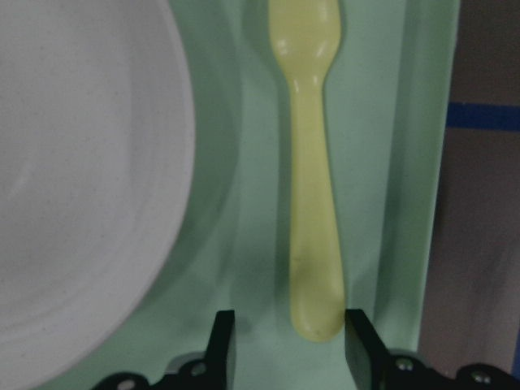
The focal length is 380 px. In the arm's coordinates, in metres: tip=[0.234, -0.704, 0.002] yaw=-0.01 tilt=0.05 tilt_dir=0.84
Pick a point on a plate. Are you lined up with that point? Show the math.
Plate: pixel (98, 132)
Going straight down, the gripper lands at: (288, 326)
Gap right in the image: about -0.075 m
Gap up in the image: about 0.085 m
Image right, in the arm's axes = (cos(yaw), sin(yaw)) = (cos(-0.01), sin(-0.01)) = (1.000, -0.010)
Image up, in the arm's axes = (-sin(yaw), cos(yaw)) = (0.010, 1.000)
Move = gap right * image right + gap up * image up = -0.075 * (1.000, -0.010) + 0.085 * (0.010, 1.000) = (-0.074, 0.086) m
Target = tip + move = (0.234, -0.704) + (-0.074, 0.086) = (0.160, -0.618) m
Length of the move = sqrt((-0.074)^2 + 0.086^2) = 0.113 m
Lined up (within 0.02 m)? 0.113 >= 0.02, so no
